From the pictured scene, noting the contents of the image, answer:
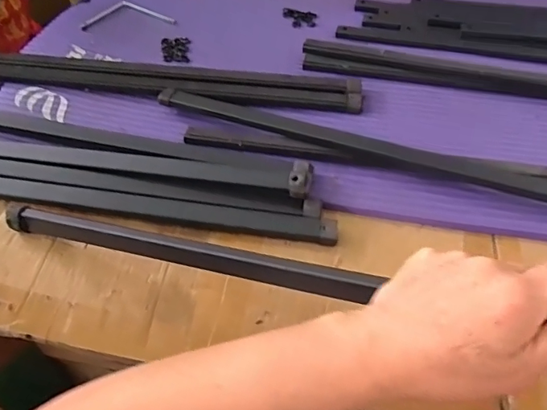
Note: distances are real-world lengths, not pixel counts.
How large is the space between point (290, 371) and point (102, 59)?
49.9cm

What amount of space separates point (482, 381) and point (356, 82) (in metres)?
0.390

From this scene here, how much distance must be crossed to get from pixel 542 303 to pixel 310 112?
341 millimetres

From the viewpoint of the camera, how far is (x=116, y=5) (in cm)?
68.7

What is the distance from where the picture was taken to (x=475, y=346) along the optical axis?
22.3 cm

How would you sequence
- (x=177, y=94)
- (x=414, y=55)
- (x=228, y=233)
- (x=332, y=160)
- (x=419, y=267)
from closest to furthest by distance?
(x=419, y=267) → (x=228, y=233) → (x=332, y=160) → (x=177, y=94) → (x=414, y=55)

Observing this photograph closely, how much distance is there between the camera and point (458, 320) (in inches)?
9.06

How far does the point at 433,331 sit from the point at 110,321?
0.258m

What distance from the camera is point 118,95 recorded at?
542mm

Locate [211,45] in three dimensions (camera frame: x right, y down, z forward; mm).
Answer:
(-83, -212, 638)

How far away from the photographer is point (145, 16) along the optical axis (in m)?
0.666

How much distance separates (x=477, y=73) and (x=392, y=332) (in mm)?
424

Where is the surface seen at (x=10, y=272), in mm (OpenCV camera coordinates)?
(-221, 57, 405)

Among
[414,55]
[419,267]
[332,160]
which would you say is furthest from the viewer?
[414,55]

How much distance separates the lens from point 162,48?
617 mm

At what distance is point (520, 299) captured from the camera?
0.225 m

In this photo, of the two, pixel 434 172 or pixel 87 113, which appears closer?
pixel 434 172

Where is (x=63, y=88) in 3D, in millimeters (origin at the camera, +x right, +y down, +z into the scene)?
(-242, -134, 551)

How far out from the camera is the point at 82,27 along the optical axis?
0.631m

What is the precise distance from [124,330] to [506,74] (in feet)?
1.602

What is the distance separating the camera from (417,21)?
2.178 feet

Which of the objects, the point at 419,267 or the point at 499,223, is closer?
the point at 419,267

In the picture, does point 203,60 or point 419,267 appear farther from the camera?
point 203,60
